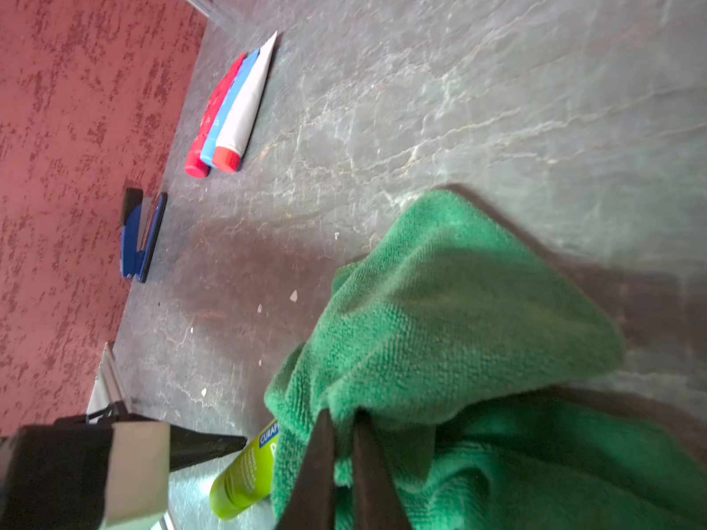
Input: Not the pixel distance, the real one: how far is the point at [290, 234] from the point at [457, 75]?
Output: Roughly 16.4 centimeters in a straight line.
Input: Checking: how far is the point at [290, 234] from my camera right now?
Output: It's 25.9 centimeters away.
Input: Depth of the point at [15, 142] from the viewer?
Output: Looks like 47.9 centimeters.
